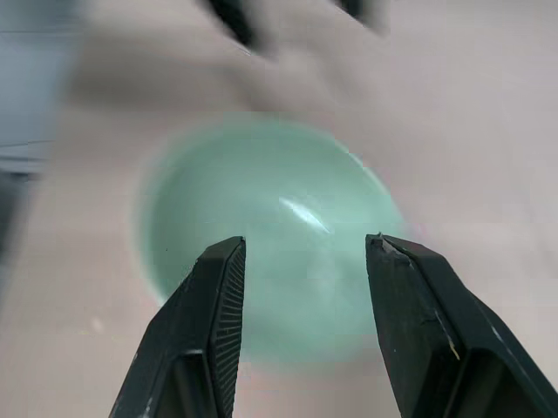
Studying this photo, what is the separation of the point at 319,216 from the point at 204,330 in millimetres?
164

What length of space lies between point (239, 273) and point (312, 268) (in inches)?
4.83

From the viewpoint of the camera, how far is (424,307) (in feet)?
0.208

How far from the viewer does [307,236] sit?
21.5 centimetres

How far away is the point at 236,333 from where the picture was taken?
7.8 cm

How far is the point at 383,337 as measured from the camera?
0.286 feet

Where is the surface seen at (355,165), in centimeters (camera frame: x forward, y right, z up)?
(21.6, 5.1, 2.7)

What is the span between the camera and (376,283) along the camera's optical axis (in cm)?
9.3

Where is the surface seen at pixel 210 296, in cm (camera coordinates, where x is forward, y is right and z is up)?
(6.7, -1.2, -1.7)

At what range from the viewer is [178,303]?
2.63 inches

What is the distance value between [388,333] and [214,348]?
44mm

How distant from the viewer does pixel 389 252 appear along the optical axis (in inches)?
3.26

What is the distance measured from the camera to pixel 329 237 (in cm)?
21.5

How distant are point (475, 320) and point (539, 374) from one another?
1.2 centimetres

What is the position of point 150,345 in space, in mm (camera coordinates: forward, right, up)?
(61, -22, -25)

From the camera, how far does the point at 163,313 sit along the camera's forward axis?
2.61 inches
